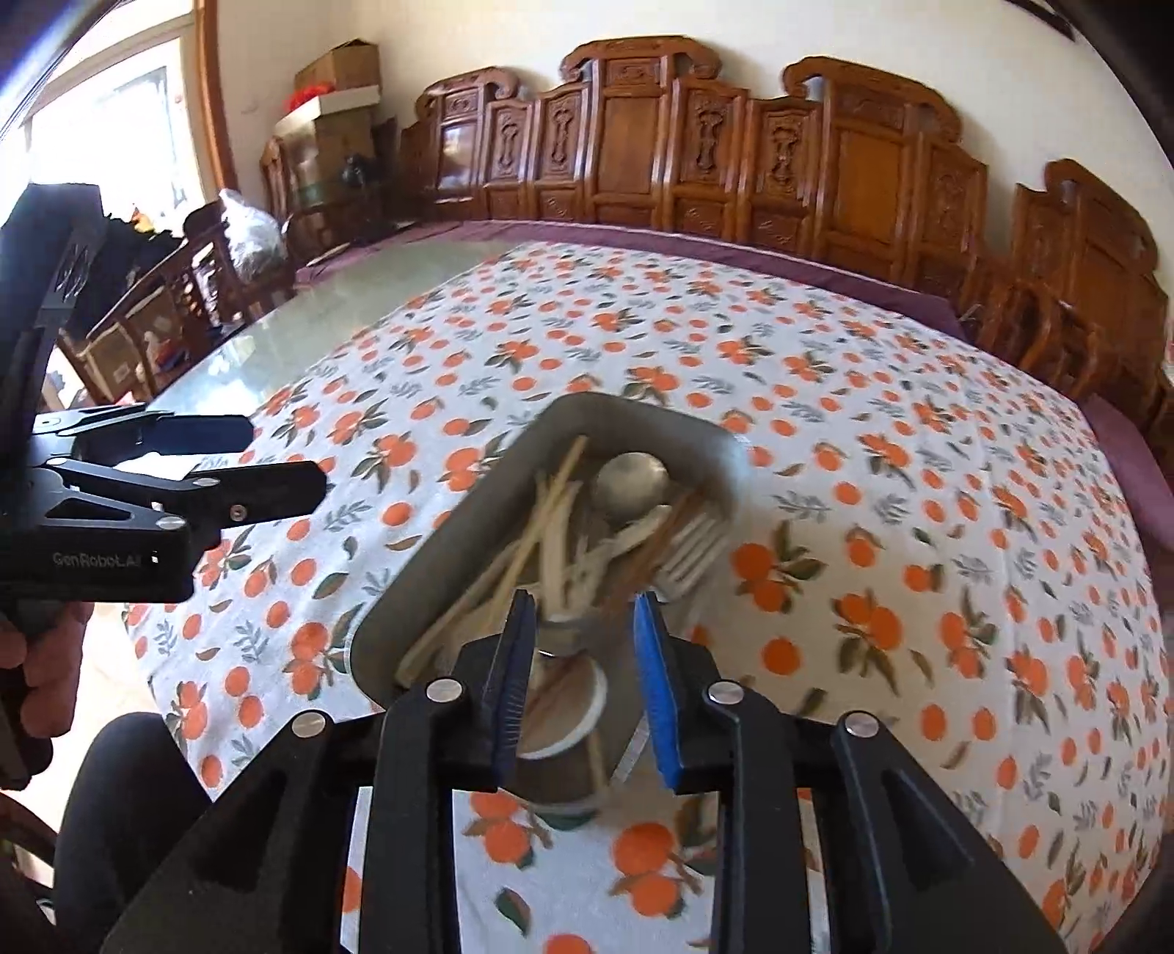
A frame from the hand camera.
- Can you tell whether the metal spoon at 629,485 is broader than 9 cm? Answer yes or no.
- No.
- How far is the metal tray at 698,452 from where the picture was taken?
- 26.0 cm.
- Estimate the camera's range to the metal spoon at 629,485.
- 26.7 cm.
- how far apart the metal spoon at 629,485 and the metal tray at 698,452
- 4.5 cm.
